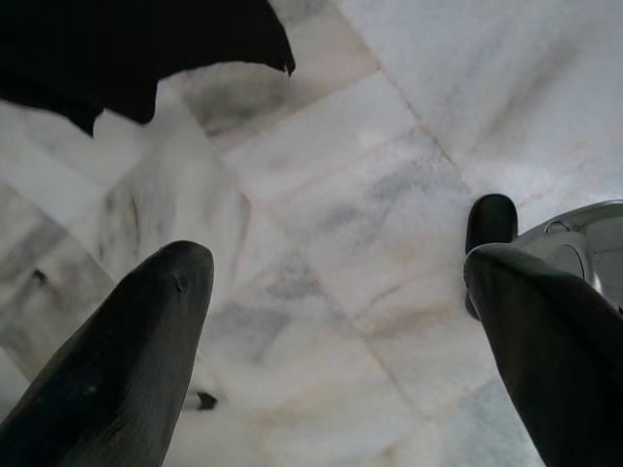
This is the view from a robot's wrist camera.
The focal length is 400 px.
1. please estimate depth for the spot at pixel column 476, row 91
Roughly 609 millimetres
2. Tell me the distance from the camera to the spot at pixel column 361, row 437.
Roughly 672 millimetres
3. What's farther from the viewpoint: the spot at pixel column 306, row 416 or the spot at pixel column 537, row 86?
The spot at pixel column 306, row 416
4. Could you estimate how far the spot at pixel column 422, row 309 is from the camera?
Roughly 639 millimetres
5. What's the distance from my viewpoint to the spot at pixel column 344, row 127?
Roughly 655 millimetres
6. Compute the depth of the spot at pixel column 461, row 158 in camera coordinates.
Roughly 616 millimetres
